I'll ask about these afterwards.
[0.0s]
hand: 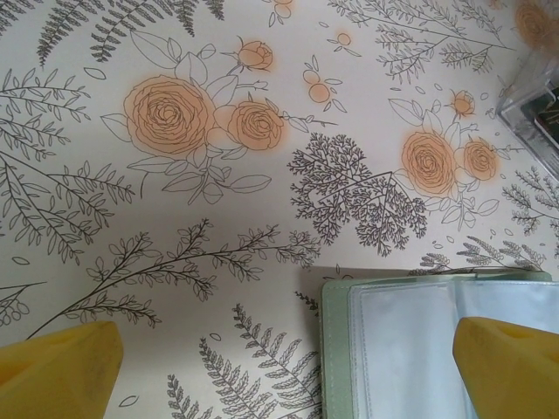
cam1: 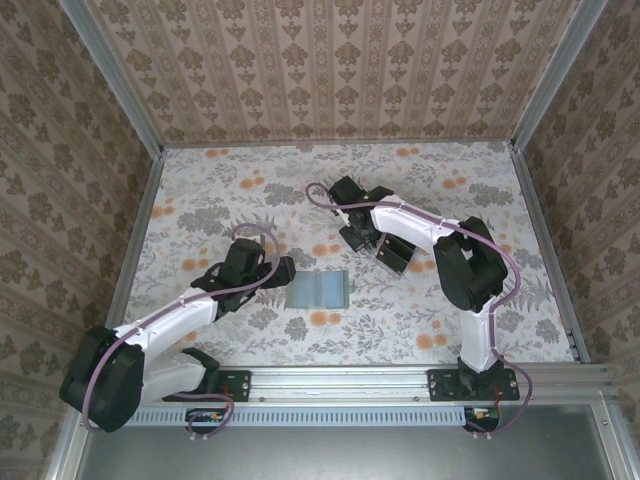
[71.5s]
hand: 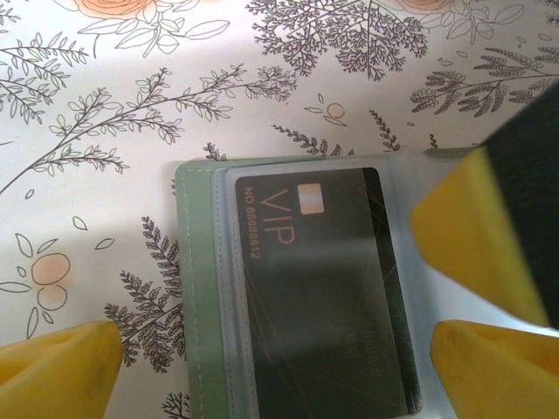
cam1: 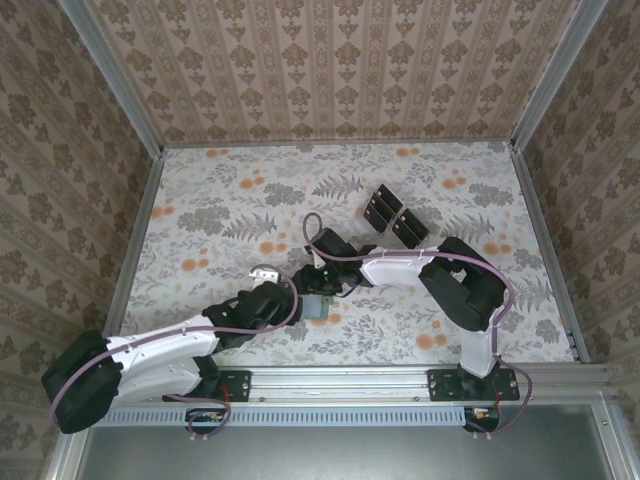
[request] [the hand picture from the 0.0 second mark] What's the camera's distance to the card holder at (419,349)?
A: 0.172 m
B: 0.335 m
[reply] A: 0.172 m
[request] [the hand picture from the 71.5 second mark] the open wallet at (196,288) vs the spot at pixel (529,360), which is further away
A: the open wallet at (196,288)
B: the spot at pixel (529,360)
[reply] A: the open wallet at (196,288)
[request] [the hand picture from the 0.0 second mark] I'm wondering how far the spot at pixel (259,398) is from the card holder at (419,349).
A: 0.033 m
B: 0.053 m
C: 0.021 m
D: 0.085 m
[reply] D: 0.085 m
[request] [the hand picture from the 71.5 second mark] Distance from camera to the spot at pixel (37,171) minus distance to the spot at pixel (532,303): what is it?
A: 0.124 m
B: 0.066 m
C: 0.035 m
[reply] B: 0.066 m
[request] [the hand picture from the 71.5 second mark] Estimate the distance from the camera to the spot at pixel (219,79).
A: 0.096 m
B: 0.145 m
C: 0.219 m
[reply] B: 0.145 m
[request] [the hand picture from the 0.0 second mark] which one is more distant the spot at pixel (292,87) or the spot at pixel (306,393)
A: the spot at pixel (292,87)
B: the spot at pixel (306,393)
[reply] A: the spot at pixel (292,87)
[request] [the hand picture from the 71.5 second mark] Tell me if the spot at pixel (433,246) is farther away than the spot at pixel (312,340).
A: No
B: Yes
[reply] A: No
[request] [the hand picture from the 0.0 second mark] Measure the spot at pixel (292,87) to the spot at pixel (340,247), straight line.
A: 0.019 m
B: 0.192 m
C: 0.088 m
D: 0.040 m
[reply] C: 0.088 m
